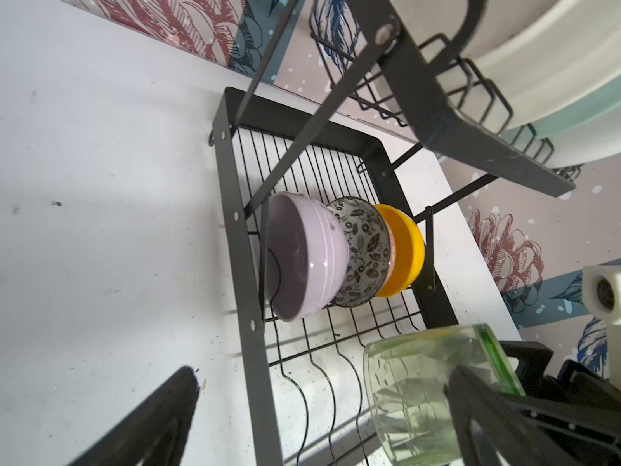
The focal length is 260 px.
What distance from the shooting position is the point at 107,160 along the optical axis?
0.27 meters

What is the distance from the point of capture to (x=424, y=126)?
10.8cm

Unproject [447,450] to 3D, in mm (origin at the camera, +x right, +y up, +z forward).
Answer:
(86, -126, 162)

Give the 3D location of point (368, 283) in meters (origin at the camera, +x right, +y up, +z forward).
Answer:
(0.070, -0.056, 0.312)

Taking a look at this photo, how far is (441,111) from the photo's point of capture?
0.10m

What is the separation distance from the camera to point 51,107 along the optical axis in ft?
0.86

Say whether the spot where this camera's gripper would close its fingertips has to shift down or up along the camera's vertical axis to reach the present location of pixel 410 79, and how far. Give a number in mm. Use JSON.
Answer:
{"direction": "up", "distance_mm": 111}

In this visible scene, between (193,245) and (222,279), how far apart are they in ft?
0.15

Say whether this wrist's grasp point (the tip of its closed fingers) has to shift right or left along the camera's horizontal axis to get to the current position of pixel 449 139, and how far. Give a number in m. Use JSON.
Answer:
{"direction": "right", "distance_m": 0.058}

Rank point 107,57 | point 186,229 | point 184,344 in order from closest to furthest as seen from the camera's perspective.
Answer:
point 184,344 < point 186,229 < point 107,57

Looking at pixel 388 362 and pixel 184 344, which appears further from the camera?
pixel 184 344

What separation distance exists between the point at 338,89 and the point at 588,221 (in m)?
0.70

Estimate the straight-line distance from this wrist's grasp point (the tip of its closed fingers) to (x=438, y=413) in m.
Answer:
0.12

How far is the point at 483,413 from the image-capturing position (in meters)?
0.07

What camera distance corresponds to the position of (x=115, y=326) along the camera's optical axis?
0.720 ft

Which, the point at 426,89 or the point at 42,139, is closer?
the point at 426,89

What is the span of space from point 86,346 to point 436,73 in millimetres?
280

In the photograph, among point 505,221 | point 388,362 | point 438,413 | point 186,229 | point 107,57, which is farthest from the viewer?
point 505,221

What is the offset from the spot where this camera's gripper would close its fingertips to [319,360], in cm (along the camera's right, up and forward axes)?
(0.8, -8.5, 20.1)

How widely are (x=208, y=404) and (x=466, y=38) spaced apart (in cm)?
28.4

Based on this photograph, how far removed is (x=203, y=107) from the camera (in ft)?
1.20

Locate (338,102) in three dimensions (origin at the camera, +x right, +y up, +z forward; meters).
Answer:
(0.016, 0.068, 0.145)

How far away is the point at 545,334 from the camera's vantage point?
593 millimetres

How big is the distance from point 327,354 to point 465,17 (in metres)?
0.30

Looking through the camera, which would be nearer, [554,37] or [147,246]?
[554,37]

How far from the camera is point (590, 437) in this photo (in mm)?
126

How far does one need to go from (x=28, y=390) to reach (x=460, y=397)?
0.26m
